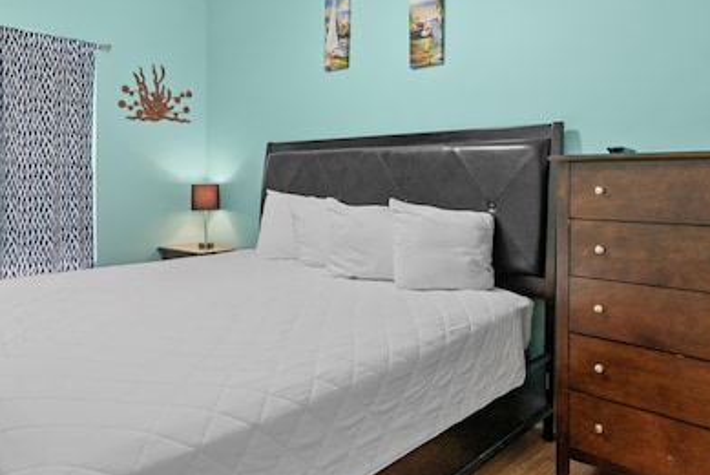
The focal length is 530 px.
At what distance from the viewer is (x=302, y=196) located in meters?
3.35

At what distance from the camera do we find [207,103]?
4377 millimetres

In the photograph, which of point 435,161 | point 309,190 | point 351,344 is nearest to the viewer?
point 351,344

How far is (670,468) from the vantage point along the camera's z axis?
1928 mm

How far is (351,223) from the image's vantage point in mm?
2679

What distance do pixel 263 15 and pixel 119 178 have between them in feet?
5.41

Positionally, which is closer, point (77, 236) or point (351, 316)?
point (351, 316)

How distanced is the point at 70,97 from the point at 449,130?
2.61 m

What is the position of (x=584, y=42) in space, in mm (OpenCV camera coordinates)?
(1047, -900, 2418)

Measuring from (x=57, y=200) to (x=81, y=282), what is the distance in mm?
1423

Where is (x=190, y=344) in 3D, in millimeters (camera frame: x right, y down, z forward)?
(-504, 318, 1621)

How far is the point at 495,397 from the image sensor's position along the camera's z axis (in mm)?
2142

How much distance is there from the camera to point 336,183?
325cm

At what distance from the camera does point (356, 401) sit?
5.00 ft

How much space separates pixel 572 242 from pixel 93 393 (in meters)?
1.69

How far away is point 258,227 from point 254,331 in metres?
2.37

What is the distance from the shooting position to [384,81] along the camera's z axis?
3161 mm

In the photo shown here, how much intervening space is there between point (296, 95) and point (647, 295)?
254 cm

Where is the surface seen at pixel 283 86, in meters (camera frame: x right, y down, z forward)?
(-0.53, -1.11, 3.73)

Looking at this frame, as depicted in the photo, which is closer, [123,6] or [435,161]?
[435,161]

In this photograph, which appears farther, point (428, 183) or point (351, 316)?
point (428, 183)

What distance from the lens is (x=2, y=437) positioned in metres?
1.10

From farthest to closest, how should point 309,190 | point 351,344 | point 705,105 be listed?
point 309,190
point 705,105
point 351,344
